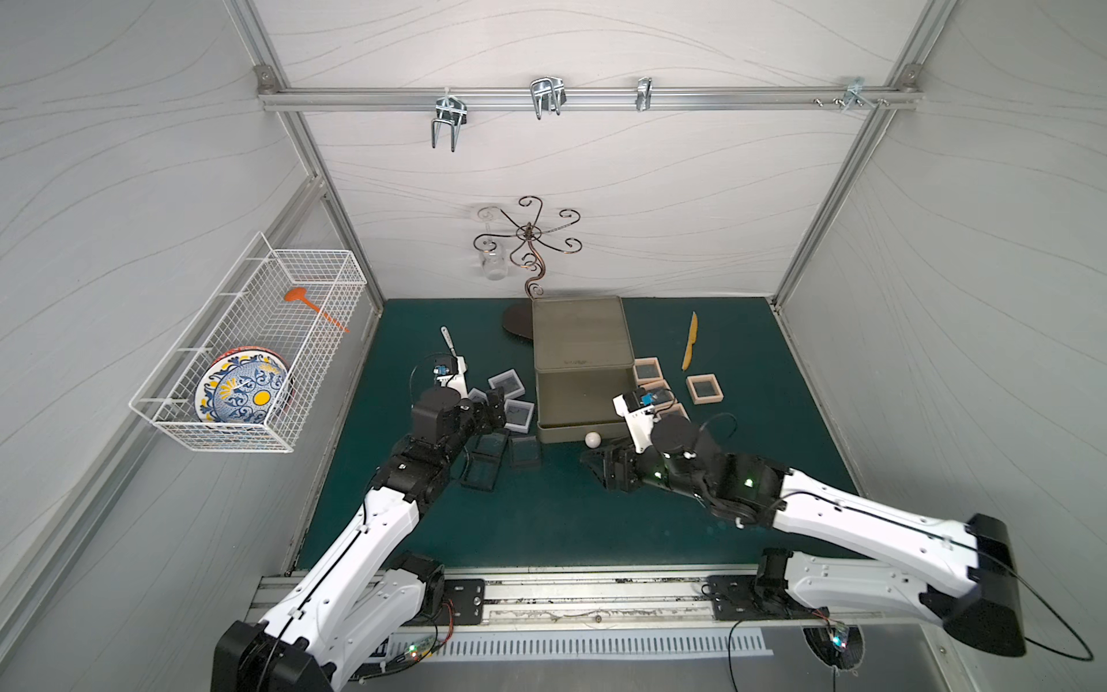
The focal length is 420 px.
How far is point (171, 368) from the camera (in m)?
0.595
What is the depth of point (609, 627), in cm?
73.0
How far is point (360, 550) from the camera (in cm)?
47.7
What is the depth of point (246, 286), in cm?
71.0
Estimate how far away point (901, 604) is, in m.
0.503
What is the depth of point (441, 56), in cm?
78.8
